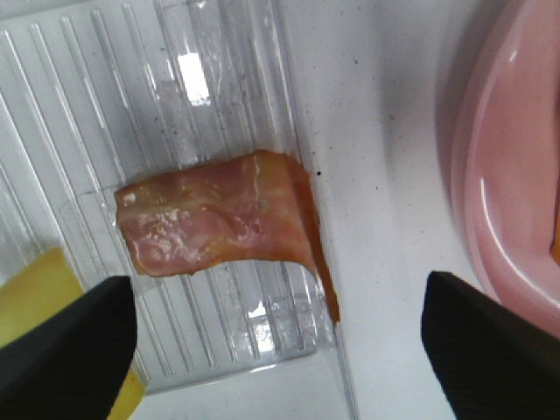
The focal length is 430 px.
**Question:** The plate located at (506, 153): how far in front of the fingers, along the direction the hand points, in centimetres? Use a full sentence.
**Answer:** Projected onto the approach axis, the distance from the fingertips to the plate located at (506, 153) comes to 7.1 centimetres.

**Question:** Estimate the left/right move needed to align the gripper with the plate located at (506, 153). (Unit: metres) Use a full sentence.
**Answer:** The off-center distance of the plate located at (506, 153) from the gripper centerline is 0.096 metres to the right.

